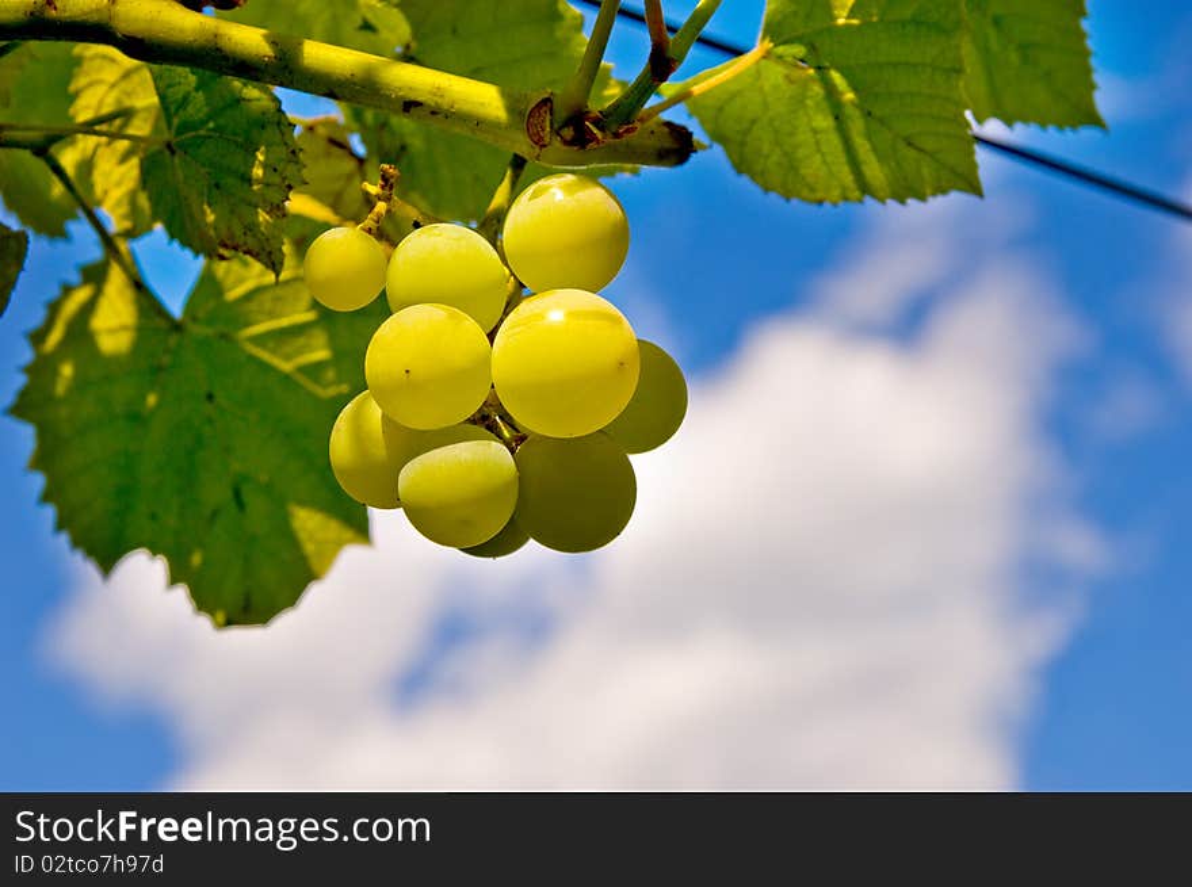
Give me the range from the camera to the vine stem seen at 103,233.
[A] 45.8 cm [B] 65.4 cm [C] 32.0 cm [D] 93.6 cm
C
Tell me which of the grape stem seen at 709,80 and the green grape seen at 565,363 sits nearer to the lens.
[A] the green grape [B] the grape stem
A
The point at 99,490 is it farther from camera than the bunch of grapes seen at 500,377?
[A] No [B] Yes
B
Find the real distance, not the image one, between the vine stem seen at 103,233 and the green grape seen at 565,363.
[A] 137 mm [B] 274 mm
A
